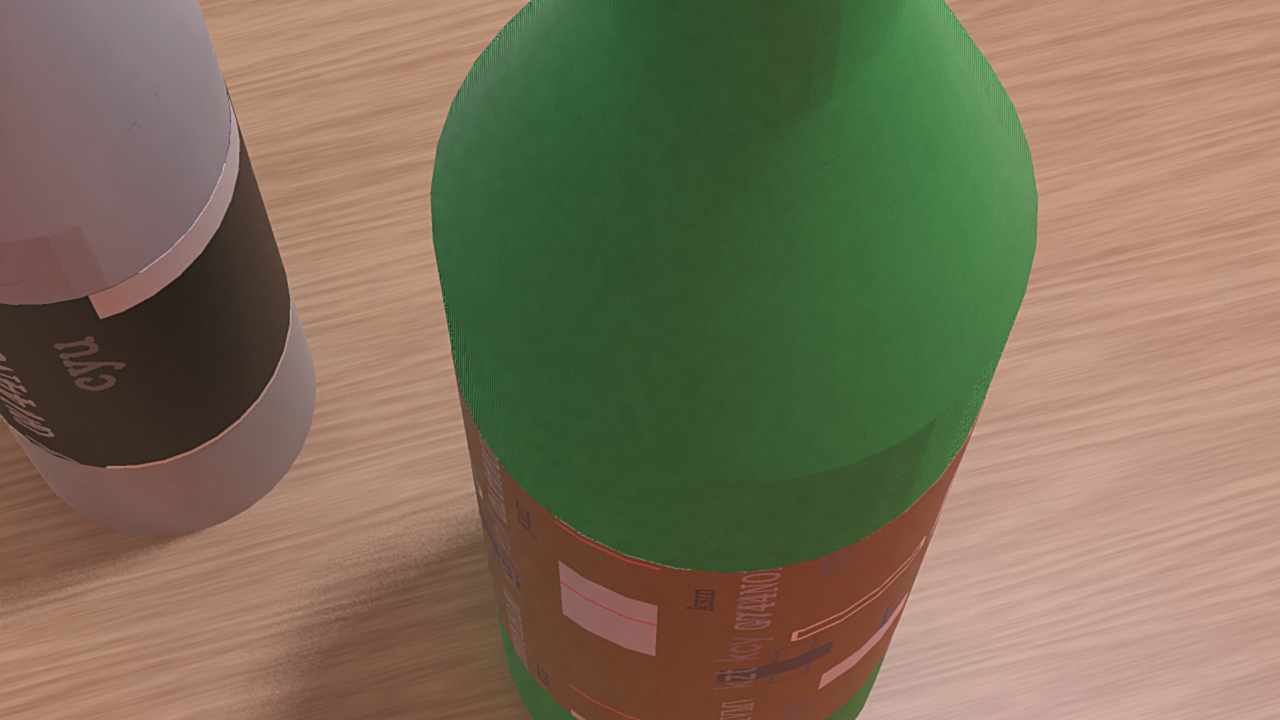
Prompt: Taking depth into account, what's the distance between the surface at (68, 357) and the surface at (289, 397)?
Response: 77 mm

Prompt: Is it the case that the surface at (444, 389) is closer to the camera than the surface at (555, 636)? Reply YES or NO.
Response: NO

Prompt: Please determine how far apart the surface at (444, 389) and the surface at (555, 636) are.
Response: 119 mm

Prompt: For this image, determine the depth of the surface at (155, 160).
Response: 350 mm

